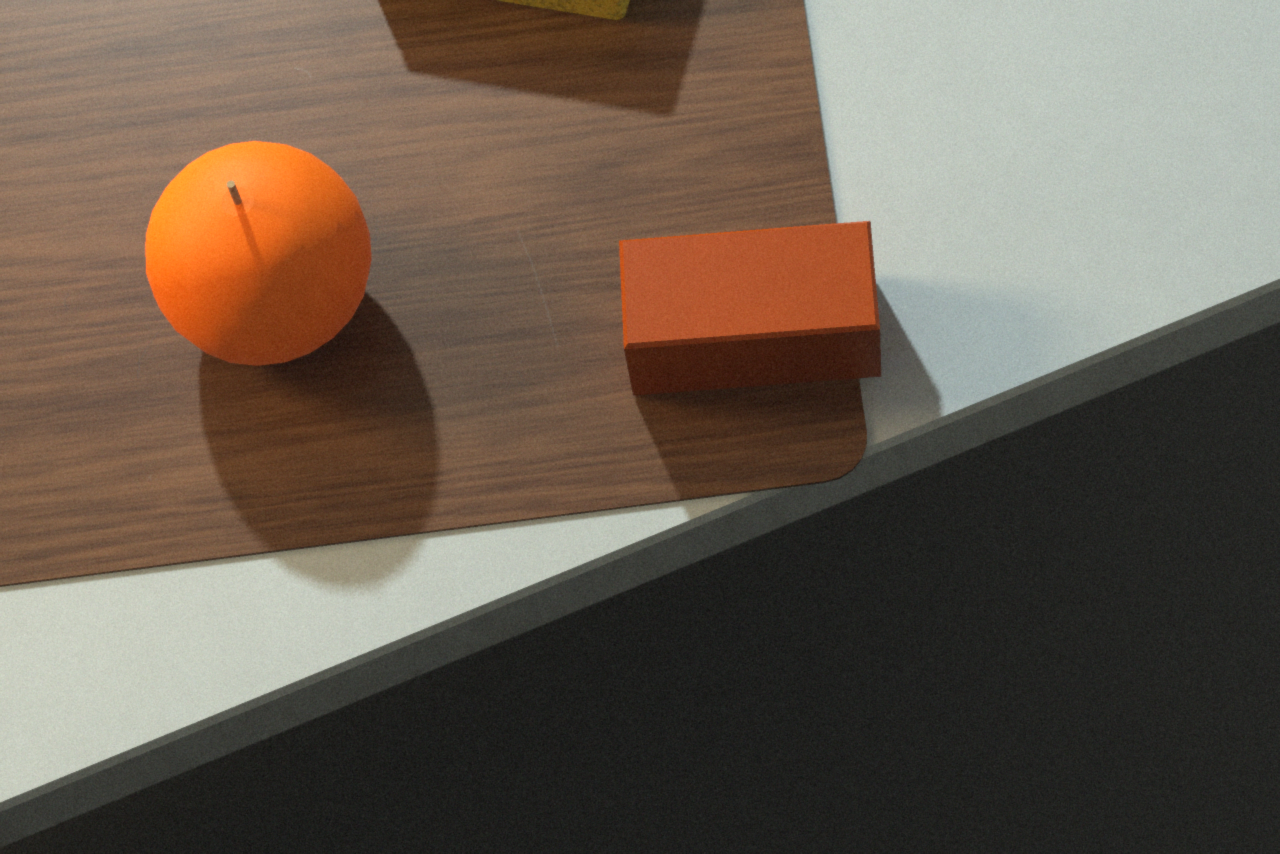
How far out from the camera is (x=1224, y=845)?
1.67 metres

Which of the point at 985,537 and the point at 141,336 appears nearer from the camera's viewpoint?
the point at 141,336

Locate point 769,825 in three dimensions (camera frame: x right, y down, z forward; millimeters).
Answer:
(72, 223, 1699)

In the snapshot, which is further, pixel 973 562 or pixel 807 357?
pixel 973 562

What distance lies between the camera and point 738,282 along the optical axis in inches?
35.76

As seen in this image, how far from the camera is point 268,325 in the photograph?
90.4cm

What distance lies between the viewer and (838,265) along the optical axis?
0.91 m

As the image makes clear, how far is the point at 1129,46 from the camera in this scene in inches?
38.33

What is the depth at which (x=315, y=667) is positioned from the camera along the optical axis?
0.90m

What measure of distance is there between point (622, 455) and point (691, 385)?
0.099 feet

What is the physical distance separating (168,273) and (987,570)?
0.93 meters

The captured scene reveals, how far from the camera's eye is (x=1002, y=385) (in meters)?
0.93

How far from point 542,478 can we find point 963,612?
0.85 metres

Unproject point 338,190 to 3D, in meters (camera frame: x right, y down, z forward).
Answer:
(-0.091, -0.071, 0.916)

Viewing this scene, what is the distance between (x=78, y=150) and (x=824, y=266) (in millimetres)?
255

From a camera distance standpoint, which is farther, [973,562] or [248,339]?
[973,562]

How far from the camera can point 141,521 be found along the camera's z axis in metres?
0.93

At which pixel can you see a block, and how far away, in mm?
(750, 308), 904 mm
